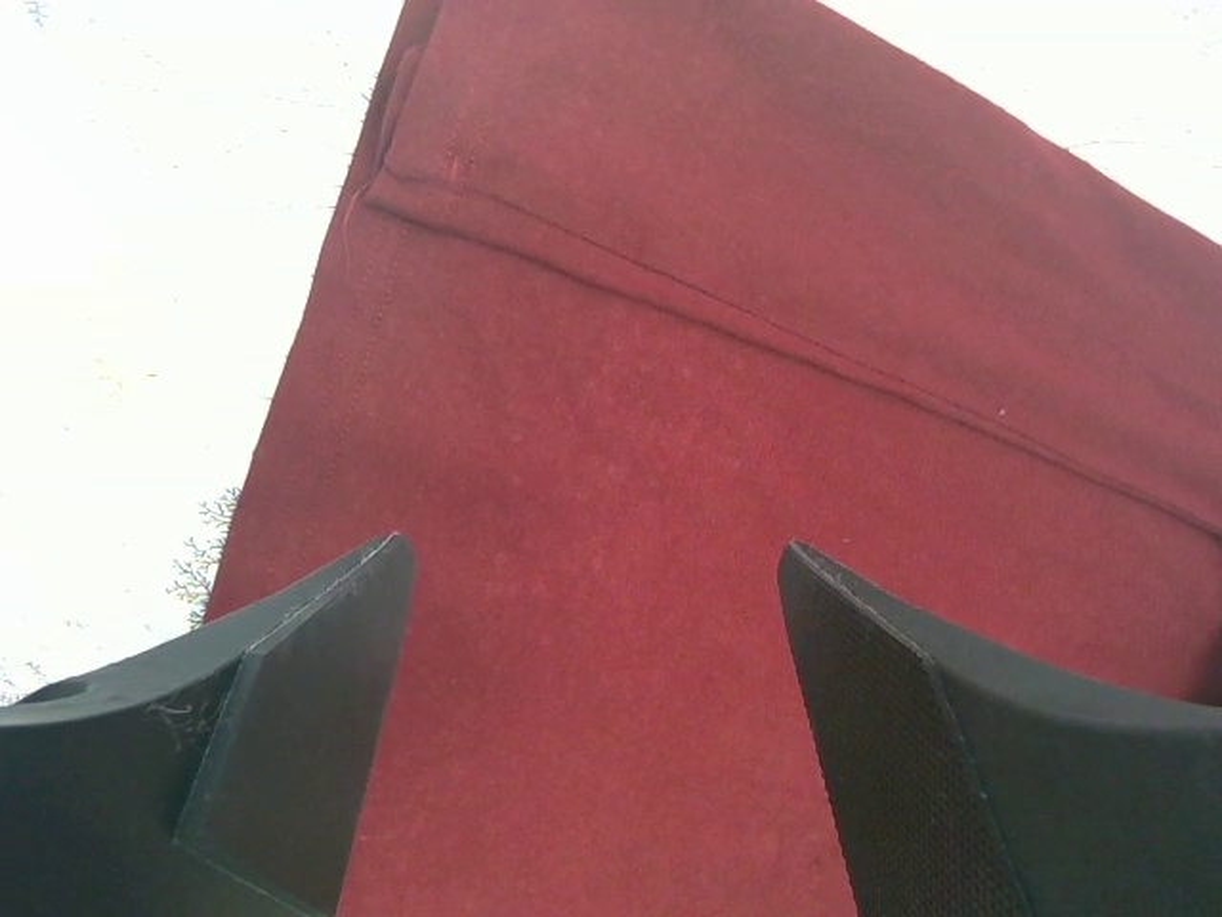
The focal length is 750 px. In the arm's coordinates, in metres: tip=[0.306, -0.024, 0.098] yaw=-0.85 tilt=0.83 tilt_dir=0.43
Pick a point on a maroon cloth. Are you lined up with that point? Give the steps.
Maroon cloth: pixel (694, 285)
Where the gripper would land if it went straight down: (512, 500)
Offset right in the picture ≈ 0.057 m
Offset up in the picture ≈ 0.067 m
Picture right, in the arm's axes = (cos(yaw), sin(yaw)) = (cos(-0.85), sin(-0.85)) = (0.660, -0.751)
Picture up, in the arm's axes = (-sin(yaw), cos(yaw)) = (0.751, 0.660)
Move = offset right × picture right + offset up × picture up = 0.057 × (0.660, -0.751) + 0.067 × (0.751, 0.660) = (0.088, 0.001) m
Target = tip + move = (0.306, -0.024) + (0.088, 0.001) = (0.394, -0.023) m
Length of the move = √(0.088² + 0.001²) = 0.088 m
Lined up (within 0.02 m)? 0.088 ≥ 0.02, so no
